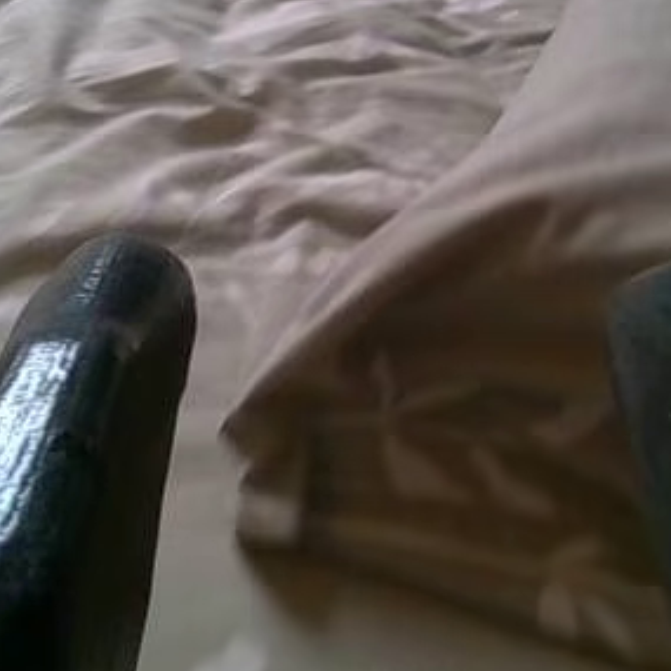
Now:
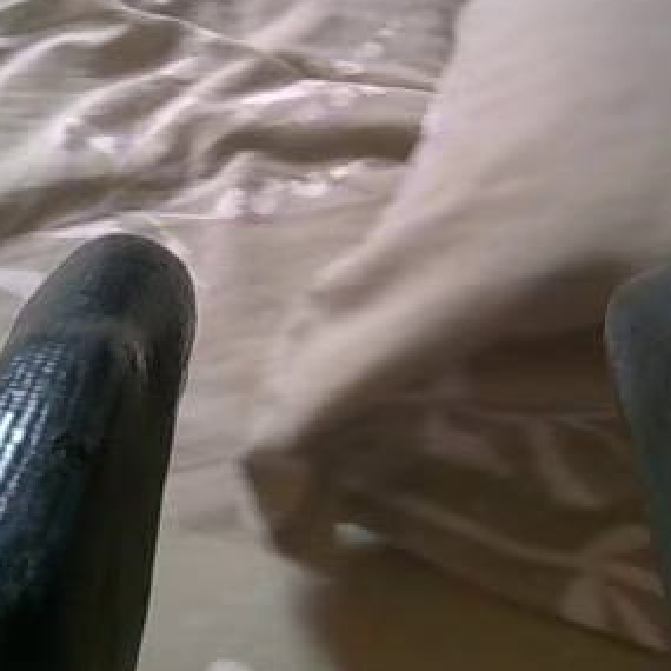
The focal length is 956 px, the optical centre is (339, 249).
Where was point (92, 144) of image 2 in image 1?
[173, 198]
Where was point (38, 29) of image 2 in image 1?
[134, 101]
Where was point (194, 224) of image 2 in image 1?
[253, 274]
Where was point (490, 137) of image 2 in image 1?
[533, 190]
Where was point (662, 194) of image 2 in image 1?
out of view
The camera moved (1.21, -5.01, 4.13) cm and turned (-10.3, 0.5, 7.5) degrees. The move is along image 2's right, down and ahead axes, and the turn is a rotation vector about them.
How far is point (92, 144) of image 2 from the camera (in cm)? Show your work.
In image 1: (173, 198)
Lens distortion: small
With the camera's turn undone = (173, 198) rotated by (10.3, -0.5, -7.5) degrees = (143, 46)
Disparity in y = 46 - 144 = -98 px
Pixels from centre = 46 - 249 = -203 px
Depth = (focal length * move down - pixels from centre * move ahead) / disparity = (956 * (-5.01) - (-203) * 4.13) / (-98) = (-4789.56 - (-838.39)) / (-98) = -3951.17 / (-98) = 40.3 cm
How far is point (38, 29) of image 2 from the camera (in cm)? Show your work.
In image 1: (134, 101)
Lens distortion: small
With the camera's turn undone = (134, 101) rotated by (10.3, -0.5, -7.5) degrees = (86, -51)
Disparity in y = -51 - 29 = -80 px
Pixels from centre = -51 - 249 = -300 px
Depth = (focal length * move down - pixels from centre * move ahead) / disparity = (956 * (-5.01) - (-300) * 4.13) / (-80) = (-4789.56 - (-1239)) / (-80) = -3550.56 / (-80) = 44.4 cm
